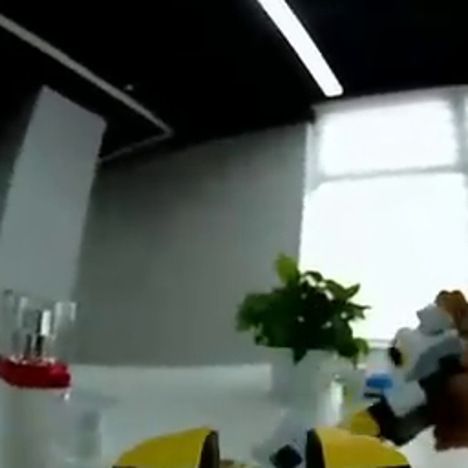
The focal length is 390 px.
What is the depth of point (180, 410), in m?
0.666
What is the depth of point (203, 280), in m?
2.972
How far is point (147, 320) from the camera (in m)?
3.122
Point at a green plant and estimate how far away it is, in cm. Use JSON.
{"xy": [309, 313], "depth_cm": 97.1}
